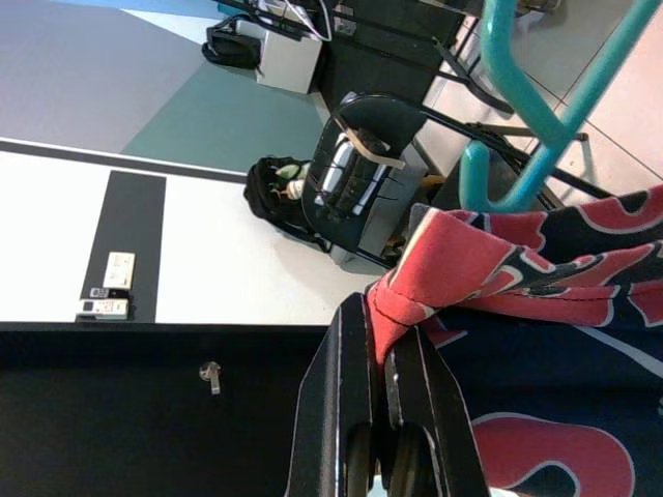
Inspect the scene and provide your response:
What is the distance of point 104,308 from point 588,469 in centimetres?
129.4

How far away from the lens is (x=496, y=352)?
0.097 metres

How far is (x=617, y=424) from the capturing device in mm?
95

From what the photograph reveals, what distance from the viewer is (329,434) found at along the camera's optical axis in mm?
65

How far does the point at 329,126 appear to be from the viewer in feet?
3.010

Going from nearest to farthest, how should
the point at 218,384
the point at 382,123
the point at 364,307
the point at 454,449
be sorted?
the point at 454,449
the point at 364,307
the point at 382,123
the point at 218,384

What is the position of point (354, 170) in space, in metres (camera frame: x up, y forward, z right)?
(0.156, 0.891, 0.043)

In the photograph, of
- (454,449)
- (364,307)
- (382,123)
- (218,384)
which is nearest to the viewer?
(454,449)

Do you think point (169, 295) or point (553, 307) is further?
point (169, 295)

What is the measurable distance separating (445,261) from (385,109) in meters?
0.849

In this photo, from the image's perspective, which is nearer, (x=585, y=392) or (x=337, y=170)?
(x=585, y=392)

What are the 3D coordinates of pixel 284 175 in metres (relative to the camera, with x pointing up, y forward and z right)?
(0.236, 1.450, -0.174)

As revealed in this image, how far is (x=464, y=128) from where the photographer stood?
0.843 metres

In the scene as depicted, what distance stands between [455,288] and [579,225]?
55 millimetres

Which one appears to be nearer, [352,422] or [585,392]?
[352,422]

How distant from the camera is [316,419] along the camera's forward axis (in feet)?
0.228

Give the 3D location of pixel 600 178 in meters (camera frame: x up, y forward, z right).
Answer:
(0.148, 0.950, 0.608)

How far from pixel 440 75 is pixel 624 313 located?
4.016ft

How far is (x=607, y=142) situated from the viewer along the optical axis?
94.5 centimetres

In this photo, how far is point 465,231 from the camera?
0.232ft

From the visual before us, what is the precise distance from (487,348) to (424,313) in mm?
29

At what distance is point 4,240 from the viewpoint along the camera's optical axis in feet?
4.012

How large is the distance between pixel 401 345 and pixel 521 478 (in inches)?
1.76
